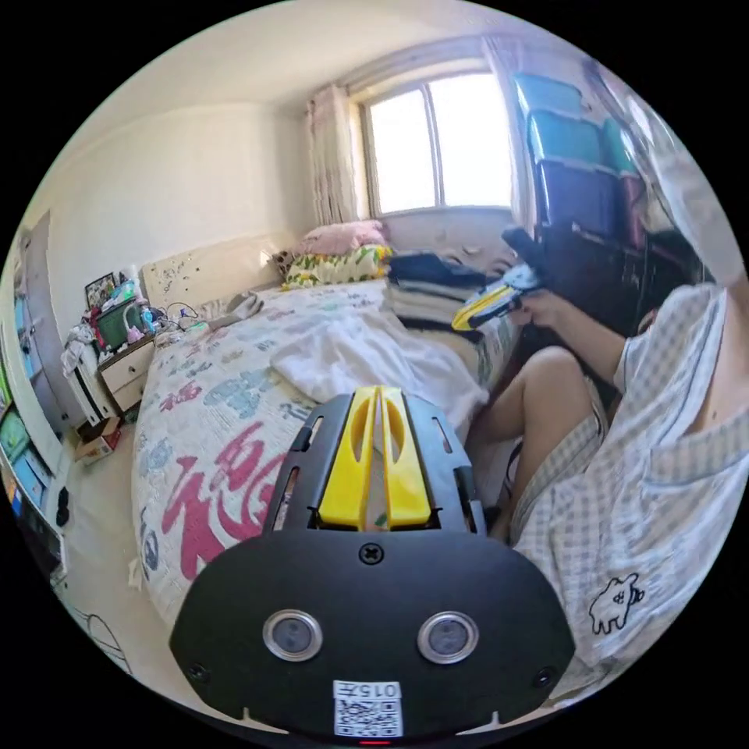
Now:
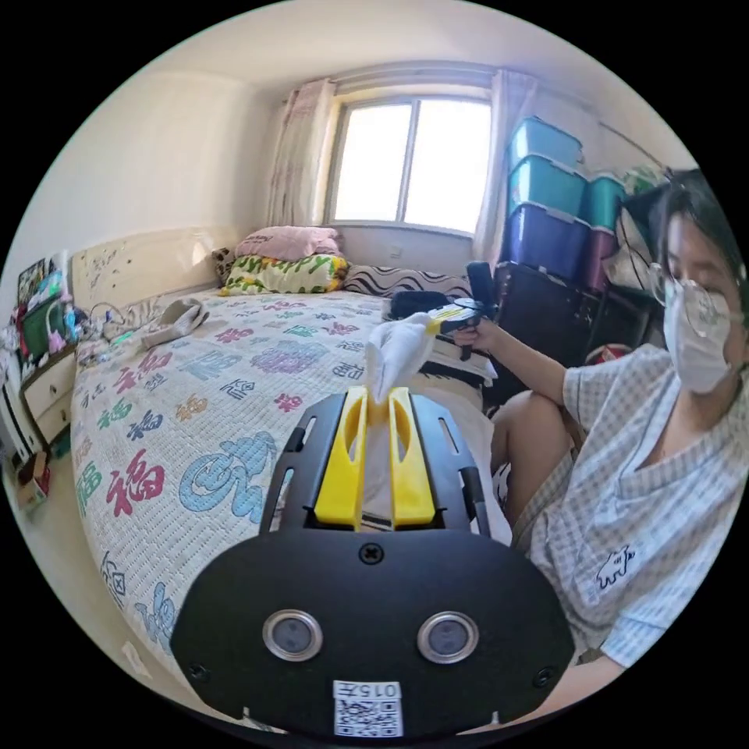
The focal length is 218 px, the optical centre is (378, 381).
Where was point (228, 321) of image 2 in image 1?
[279, 306]
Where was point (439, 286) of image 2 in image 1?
[479, 261]
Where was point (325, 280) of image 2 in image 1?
[371, 268]
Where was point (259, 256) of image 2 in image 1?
[312, 254]
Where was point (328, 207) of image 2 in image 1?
[372, 202]
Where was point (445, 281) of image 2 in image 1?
[484, 255]
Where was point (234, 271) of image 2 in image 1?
[292, 270]
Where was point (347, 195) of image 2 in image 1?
[388, 188]
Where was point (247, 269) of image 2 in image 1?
[304, 266]
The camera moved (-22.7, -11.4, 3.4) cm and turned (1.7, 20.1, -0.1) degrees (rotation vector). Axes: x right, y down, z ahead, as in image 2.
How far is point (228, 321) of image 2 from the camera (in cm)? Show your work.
In image 1: (279, 306)
Lens distortion: too large to triangulate
Estimated depth ≈ 85.5 cm
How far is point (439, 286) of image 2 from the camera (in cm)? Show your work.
In image 1: (479, 261)
Lens distortion: too large to triangulate
Estimated depth ≈ 150.9 cm
